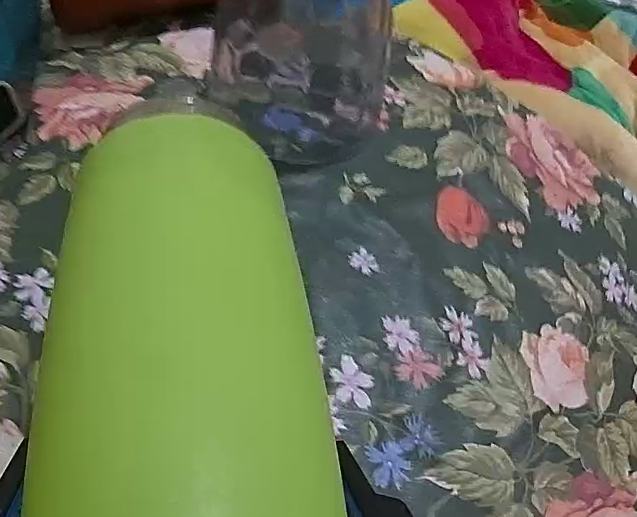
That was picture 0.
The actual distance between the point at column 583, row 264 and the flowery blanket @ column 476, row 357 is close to 8.0 cm.
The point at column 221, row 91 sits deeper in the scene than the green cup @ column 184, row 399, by 12.2 cm.
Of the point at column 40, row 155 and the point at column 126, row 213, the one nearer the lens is the point at column 126, row 213.
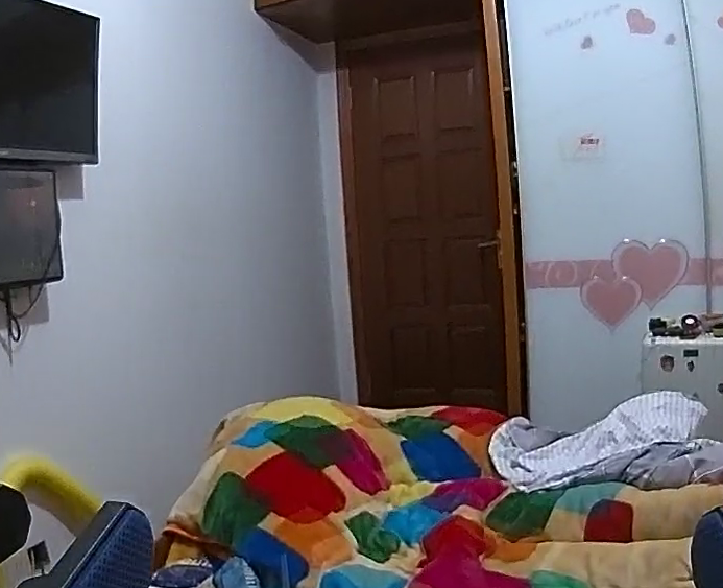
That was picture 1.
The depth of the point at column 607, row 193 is 227.7 cm.
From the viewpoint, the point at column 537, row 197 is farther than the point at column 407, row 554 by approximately 136.3 cm.
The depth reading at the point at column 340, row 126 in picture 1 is 331.6 cm.
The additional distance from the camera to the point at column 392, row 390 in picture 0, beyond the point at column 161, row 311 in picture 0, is 7.6 cm.
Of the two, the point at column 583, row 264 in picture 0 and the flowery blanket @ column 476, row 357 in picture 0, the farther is the point at column 583, row 264 in picture 0.
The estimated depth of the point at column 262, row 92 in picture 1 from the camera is 280.0 cm.
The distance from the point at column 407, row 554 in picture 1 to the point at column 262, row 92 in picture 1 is 228.9 cm.
